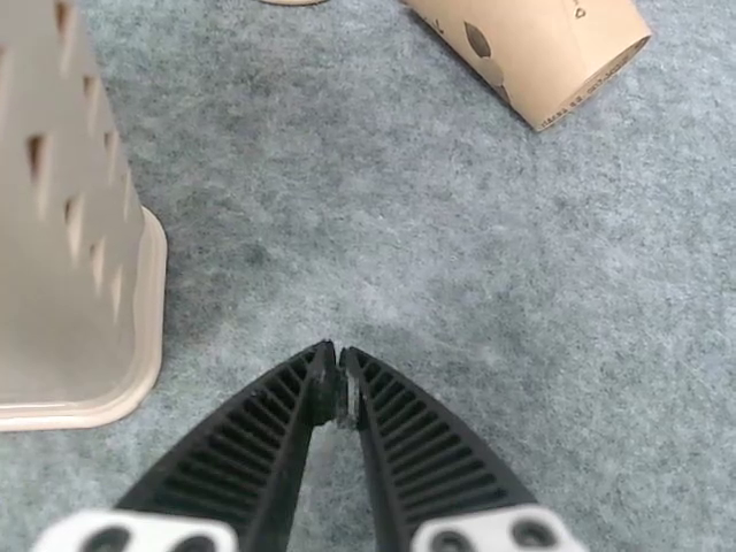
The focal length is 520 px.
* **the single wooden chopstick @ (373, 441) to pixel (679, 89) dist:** not in this picture
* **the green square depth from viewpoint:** not visible
* **estimated depth of the tipped cup @ (529, 47):** 0.196 meters
* **lens-to-basket wall distance:** 0.088 meters
